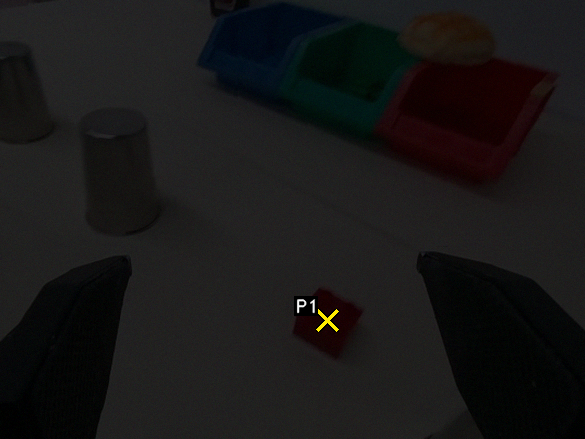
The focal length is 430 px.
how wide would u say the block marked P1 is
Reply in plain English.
I'd say 0.031 meters.
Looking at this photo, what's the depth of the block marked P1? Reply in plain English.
0.252 meters from the camera.
